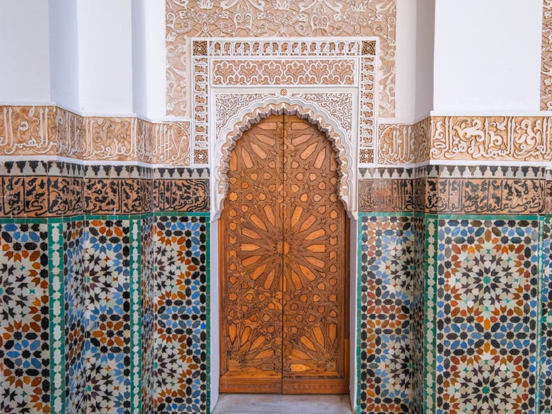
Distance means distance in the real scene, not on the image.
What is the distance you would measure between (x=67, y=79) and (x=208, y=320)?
1.41m

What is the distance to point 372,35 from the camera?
6.97ft

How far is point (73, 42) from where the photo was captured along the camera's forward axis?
6.40 feet

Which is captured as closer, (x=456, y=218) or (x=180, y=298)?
(x=456, y=218)

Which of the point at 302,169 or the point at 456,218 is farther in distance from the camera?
the point at 302,169

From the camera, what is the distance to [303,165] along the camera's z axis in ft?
7.58

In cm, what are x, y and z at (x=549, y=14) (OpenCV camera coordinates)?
(144, -101, 200)

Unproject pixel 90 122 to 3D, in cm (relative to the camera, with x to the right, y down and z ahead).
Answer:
(-93, -43, 200)

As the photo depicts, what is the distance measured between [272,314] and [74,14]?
1.91m

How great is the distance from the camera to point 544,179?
1810mm

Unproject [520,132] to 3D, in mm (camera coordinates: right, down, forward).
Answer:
(1159, -355, 1807)

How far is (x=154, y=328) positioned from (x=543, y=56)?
255cm

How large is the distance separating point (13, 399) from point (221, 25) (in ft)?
6.81

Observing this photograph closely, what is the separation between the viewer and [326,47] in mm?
2132

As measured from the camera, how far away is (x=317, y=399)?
2313 mm

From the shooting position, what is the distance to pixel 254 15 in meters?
2.16

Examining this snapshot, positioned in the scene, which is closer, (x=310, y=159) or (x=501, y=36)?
(x=501, y=36)

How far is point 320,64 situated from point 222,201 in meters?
0.94

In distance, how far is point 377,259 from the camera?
213 centimetres

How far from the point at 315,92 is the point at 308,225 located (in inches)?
30.2

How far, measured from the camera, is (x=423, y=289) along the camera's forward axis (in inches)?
75.9
